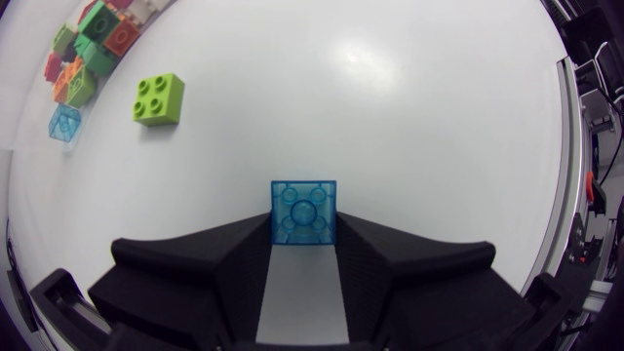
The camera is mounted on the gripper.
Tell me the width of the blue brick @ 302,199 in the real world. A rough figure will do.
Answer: About 3 cm.
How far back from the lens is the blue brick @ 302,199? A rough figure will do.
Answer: About 10 cm.
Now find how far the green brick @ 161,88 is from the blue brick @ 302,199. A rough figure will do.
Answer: About 12 cm.
